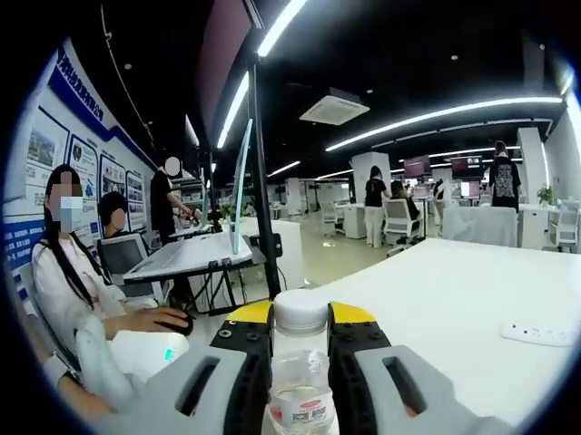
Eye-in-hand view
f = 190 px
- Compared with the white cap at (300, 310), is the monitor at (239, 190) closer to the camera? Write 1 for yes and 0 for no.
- 0
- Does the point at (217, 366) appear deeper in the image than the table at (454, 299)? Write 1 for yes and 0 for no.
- 0
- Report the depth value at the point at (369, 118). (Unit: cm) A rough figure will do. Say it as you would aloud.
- three hundred thirty centimetres
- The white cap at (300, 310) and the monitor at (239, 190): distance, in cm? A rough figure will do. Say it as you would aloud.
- twenty-five centimetres
